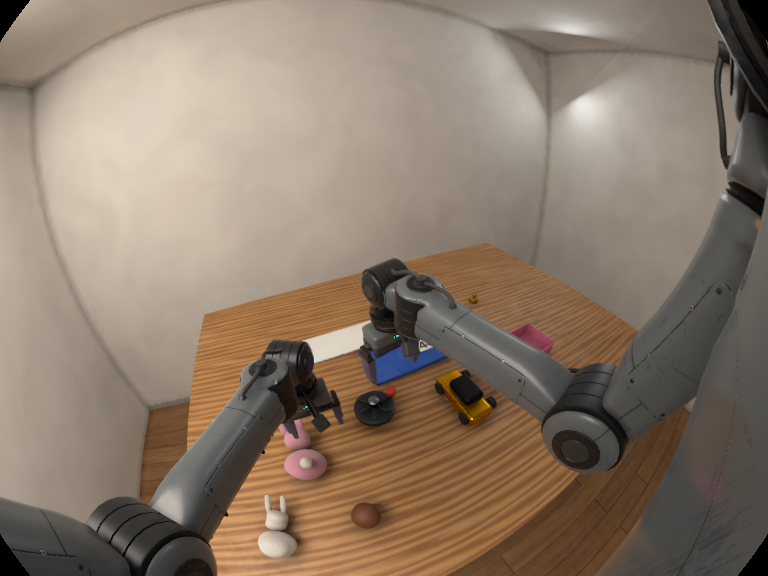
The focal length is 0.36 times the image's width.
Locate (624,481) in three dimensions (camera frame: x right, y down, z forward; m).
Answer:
(1.312, 1.055, 0.809)

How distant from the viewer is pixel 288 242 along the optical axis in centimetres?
136.7

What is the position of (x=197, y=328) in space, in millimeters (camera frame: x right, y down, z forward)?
(-1081, 235, 1330)

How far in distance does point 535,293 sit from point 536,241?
1.39 m

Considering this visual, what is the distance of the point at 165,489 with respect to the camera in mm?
139

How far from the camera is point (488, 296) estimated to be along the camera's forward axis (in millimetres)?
1150

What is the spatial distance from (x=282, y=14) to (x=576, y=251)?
2547 mm

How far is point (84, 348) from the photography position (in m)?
0.85

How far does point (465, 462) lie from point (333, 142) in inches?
55.05

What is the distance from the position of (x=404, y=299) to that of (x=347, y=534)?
50.8cm

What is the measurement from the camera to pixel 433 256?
5.010 feet

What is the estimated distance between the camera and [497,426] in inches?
24.31

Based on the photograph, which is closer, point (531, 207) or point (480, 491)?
point (480, 491)

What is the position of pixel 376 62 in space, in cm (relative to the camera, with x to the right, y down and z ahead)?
(-3.9, -116.3, 108.4)

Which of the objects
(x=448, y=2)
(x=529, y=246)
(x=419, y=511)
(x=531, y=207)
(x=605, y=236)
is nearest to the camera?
(x=419, y=511)

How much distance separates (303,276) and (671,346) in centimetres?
152.9

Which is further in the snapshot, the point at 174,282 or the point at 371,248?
the point at 371,248

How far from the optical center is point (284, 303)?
1181 millimetres

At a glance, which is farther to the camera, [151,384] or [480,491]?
[151,384]

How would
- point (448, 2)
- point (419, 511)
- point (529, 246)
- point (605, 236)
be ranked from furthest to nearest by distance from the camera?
point (529, 246)
point (605, 236)
point (448, 2)
point (419, 511)

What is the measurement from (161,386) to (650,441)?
126.66 inches

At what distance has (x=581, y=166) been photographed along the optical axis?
1.59 meters

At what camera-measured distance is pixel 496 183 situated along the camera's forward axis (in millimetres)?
1763
